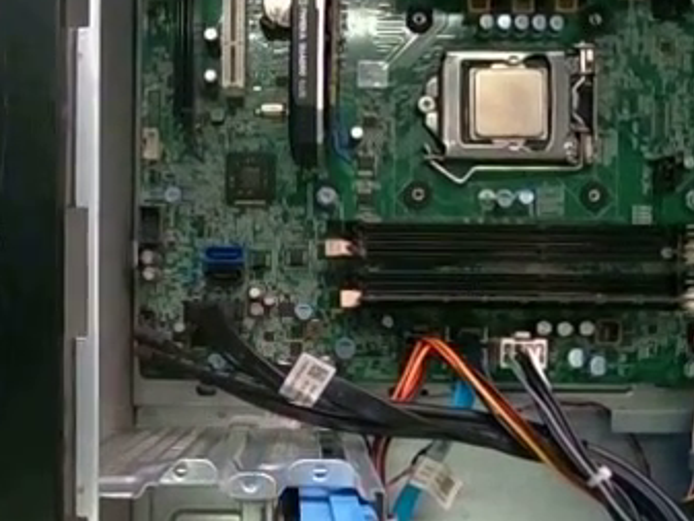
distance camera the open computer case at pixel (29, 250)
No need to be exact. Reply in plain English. 190 mm.
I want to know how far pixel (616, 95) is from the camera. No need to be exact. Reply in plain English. Close to 363 mm.
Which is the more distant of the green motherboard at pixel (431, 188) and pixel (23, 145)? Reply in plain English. My answer is the green motherboard at pixel (431, 188).
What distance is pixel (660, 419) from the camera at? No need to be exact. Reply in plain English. It's about 358 mm away.
